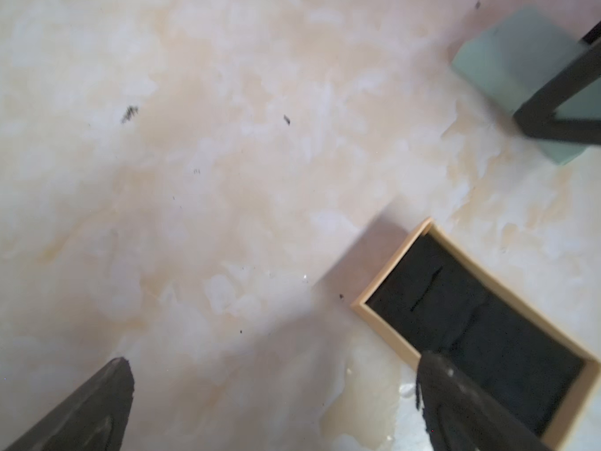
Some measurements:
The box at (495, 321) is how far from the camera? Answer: I'd say 13.4cm.
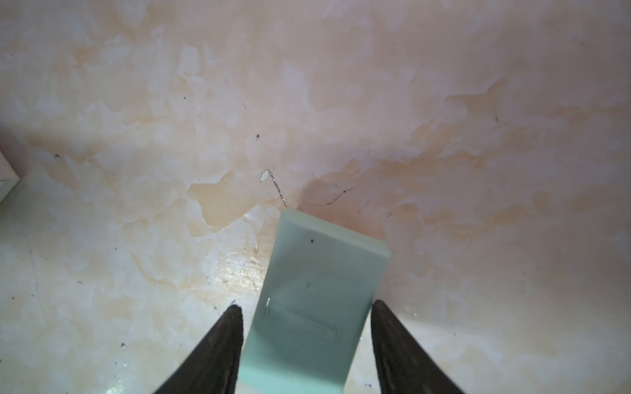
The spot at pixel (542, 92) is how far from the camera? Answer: I'd say 10.8cm.
